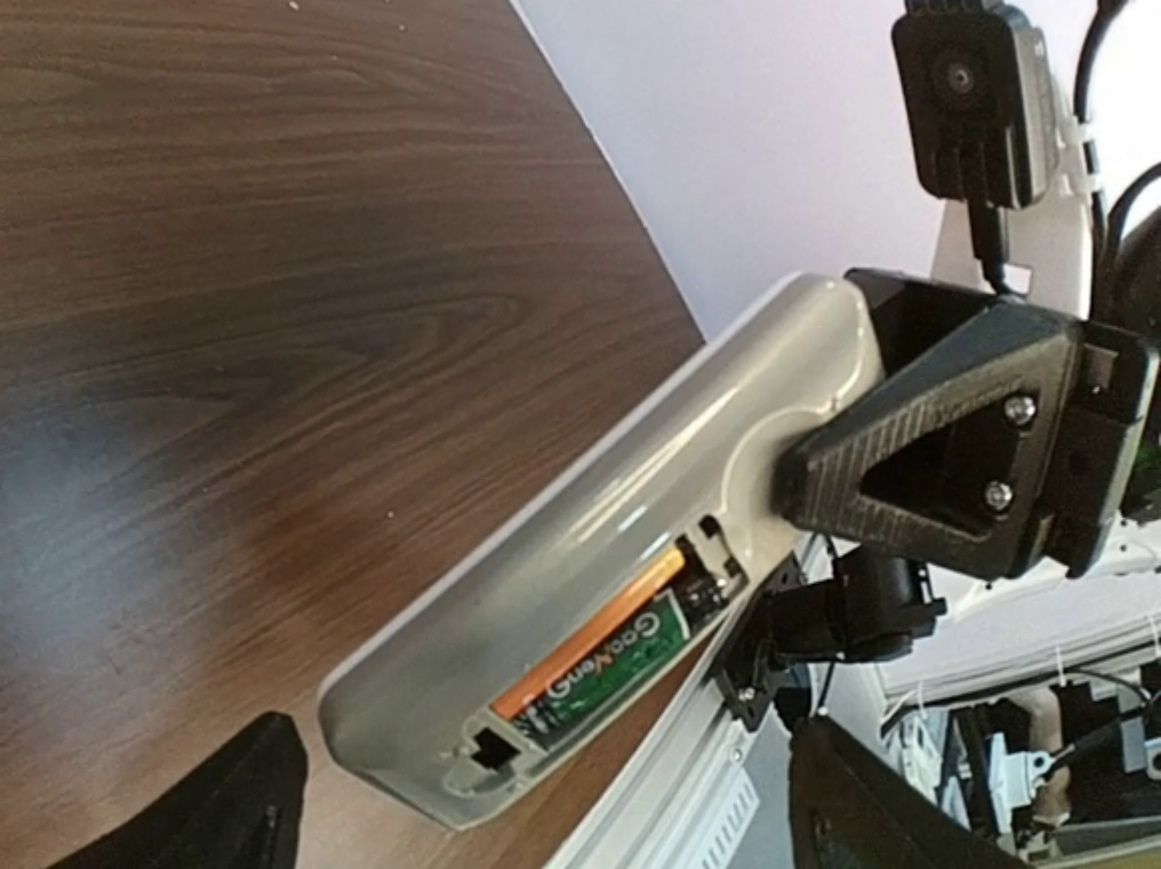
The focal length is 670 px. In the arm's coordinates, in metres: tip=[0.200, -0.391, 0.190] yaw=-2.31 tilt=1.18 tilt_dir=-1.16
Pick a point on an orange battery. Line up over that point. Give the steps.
Orange battery: pixel (586, 644)
Going straight down, the gripper lands at: (472, 761)
Error right in the picture ≈ 0.009 m
Error up in the picture ≈ 0.020 m
Picture right, in the arm's axes = (cos(yaw), sin(yaw)) = (cos(-2.31), sin(-2.31)) = (-0.674, -0.739)
Picture up, in the arm's axes = (-sin(yaw), cos(yaw)) = (0.739, -0.674)
Move = error right × picture right + error up × picture up = 0.009 × (-0.674, -0.739) + 0.020 × (0.739, -0.674) = (0.009, -0.020) m
Target = tip + move = (0.200, -0.391) + (0.009, -0.020) = (0.209, -0.411) m
Length of the move = √(0.009² + (-0.020)²) = 0.022 m
Already lined up (within 0.02 m)? 0.022 ≥ 0.02, so no
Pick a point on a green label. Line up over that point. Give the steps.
Green label: pixel (642, 652)
Going straight down, the gripper lands at: (472, 761)
Error right in the picture ≈ 0.020 m
Error up in the picture ≈ 0.020 m
Picture right, in the arm's axes = (cos(yaw), sin(yaw)) = (cos(-2.31), sin(-2.31)) = (-0.674, -0.739)
Picture up, in the arm's axes = (-sin(yaw), cos(yaw)) = (0.739, -0.674)
Move = error right × picture right + error up × picture up = 0.020 × (-0.674, -0.739) + 0.020 × (0.739, -0.674) = (0.001, -0.028) m
Target = tip + move = (0.200, -0.391) + (0.001, -0.028) = (0.201, -0.419) m
Length of the move = √(0.001² + (-0.028)²) = 0.028 m
Already lined up (within 0.02 m)? 0.028 ≥ 0.02, so no
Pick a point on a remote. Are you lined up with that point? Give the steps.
Remote: pixel (582, 512)
Going straight down, the gripper lands at: (472, 761)
Error right in the picture ≈ -0.002 m
Error up in the picture ≈ 0.038 m
Picture right, in the arm's axes = (cos(yaw), sin(yaw)) = (cos(-2.31), sin(-2.31)) = (-0.674, -0.739)
Picture up, in the arm's axes = (-sin(yaw), cos(yaw)) = (0.739, -0.674)
Move = error right × picture right + error up × picture up = -0.002 × (-0.674, -0.739) + 0.038 × (0.739, -0.674) = (0.029, -0.024) m
Target = tip + move = (0.200, -0.391) + (0.029, -0.024) = (0.229, -0.415) m
Length of the move = √(0.029² + (-0.024)²) = 0.038 m
Lined up (within 0.02 m)? 0.038 ≥ 0.02, so no
